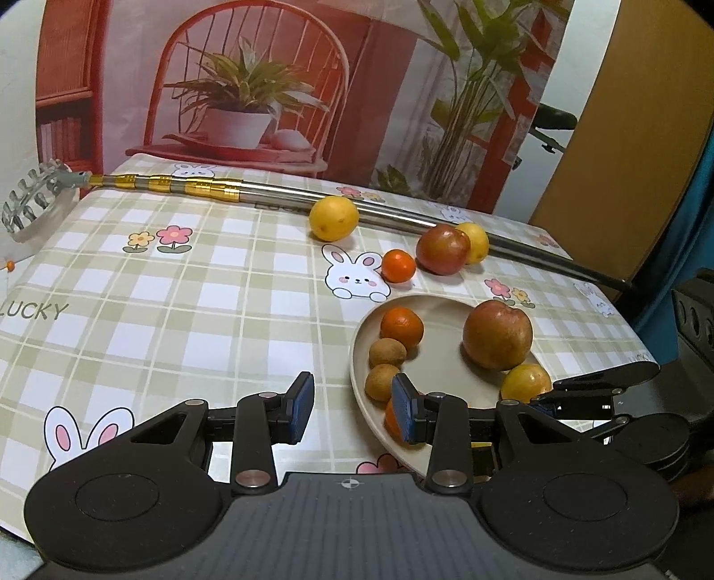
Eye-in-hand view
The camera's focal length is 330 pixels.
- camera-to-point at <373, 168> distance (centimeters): 73.4
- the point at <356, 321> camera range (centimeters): 30.1
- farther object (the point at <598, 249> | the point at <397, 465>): point at <598, 249>
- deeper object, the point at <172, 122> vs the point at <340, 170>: point at <340, 170>
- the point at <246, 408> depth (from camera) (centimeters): 9.2
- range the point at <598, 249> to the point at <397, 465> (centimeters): 71.9
